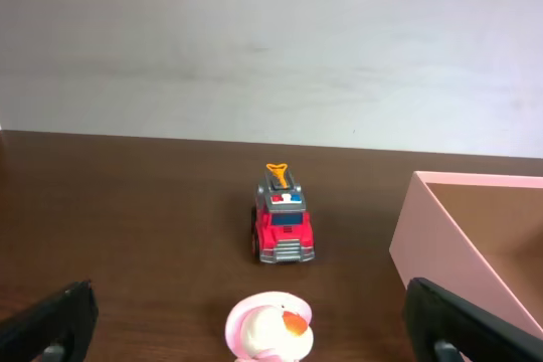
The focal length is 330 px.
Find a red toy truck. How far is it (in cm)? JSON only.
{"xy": [281, 223], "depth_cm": 33.4}
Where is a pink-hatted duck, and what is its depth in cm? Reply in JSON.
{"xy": [272, 329], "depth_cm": 22.7}
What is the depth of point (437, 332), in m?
0.080
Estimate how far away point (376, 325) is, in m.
0.284
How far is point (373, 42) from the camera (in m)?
0.528
